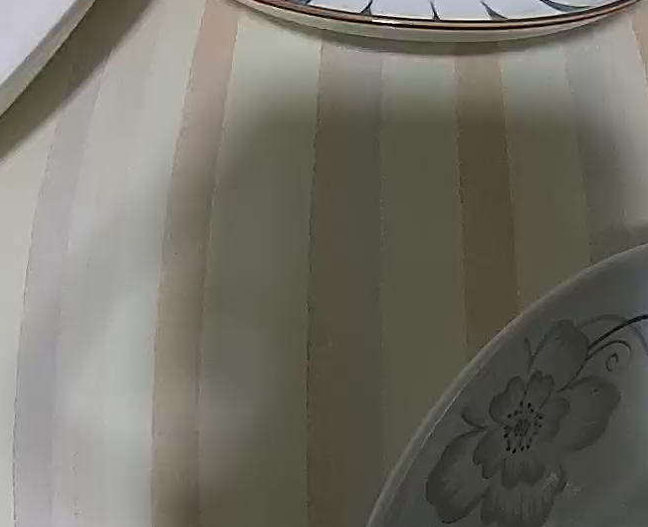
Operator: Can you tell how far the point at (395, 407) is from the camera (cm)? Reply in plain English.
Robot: In camera coordinates, the point at (395, 407) has a depth of 13.9 centimeters.
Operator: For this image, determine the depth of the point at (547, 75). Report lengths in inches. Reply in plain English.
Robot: From the viewpoint of this photo, the point at (547, 75) is 6.7 inches away.
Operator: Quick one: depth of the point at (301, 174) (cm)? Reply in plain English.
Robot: From the lens, the point at (301, 174) is about 16.1 centimeters away.
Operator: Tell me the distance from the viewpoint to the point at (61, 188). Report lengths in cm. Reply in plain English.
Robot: From where the picture was taken, the point at (61, 188) is about 16.5 centimeters away.
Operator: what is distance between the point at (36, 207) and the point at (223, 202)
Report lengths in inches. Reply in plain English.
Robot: Straight-line distance, the point at (36, 207) to the point at (223, 202): 2.2 inches.
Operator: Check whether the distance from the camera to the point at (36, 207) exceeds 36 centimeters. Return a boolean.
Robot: false
